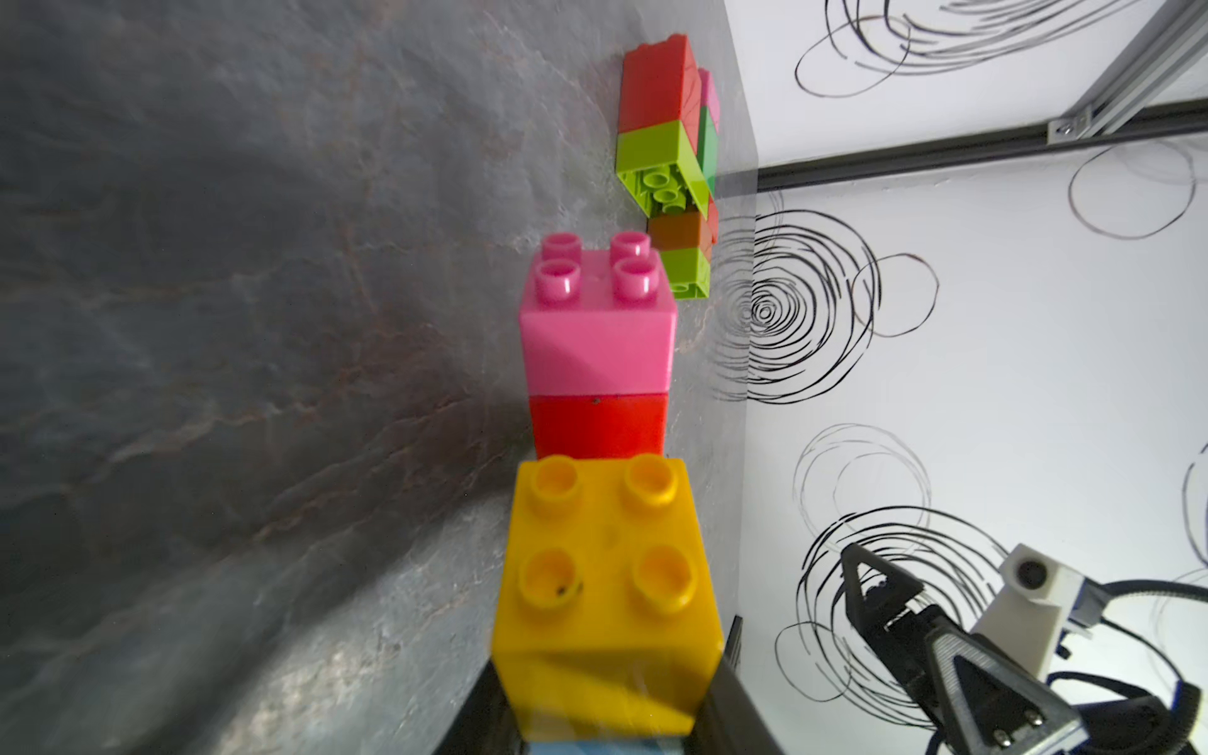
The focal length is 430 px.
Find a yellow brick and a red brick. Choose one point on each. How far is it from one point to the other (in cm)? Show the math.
Yellow brick: at (606, 588), depth ≈ 6.7 cm
Red brick: at (598, 425), depth ≈ 10.2 cm
Gap in the image plane ≈ 2.1 cm
Depth gap = 10.2 - 6.7 = 3.5 cm
Distance = √(gap in the image plane² + depth gap²) = √(2.1² + 3.5²) = 4.1 cm
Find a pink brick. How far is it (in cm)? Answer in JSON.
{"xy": [598, 334], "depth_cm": 9.0}
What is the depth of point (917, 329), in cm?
65.6
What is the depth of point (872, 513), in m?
0.69
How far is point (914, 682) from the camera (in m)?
0.30
